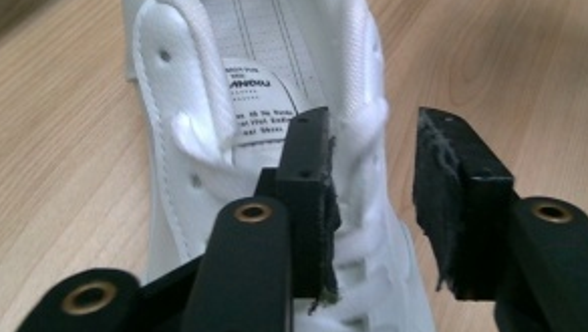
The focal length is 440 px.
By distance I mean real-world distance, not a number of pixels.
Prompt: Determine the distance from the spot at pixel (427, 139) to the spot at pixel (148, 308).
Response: about 0.066 meters

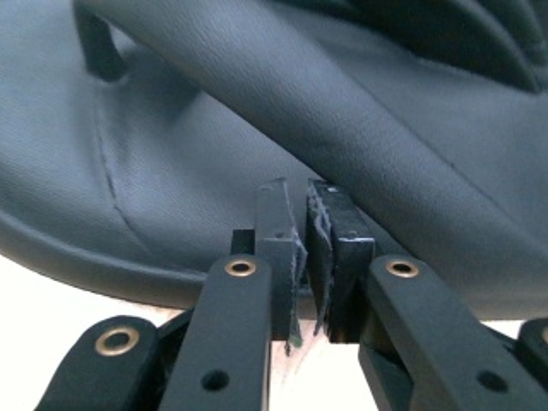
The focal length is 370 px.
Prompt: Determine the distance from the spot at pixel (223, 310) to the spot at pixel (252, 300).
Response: about 0.005 meters

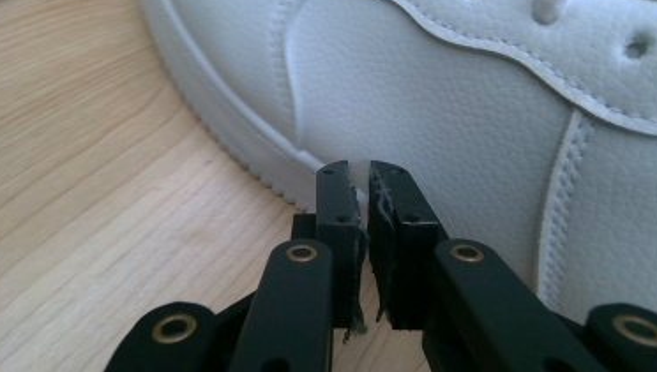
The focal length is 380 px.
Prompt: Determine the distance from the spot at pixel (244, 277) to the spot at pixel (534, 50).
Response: about 0.103 meters

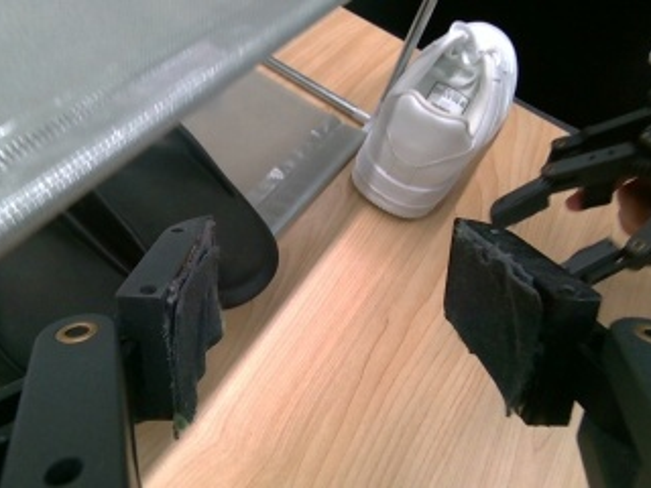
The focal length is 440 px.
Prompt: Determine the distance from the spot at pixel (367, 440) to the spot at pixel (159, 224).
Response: about 0.197 meters

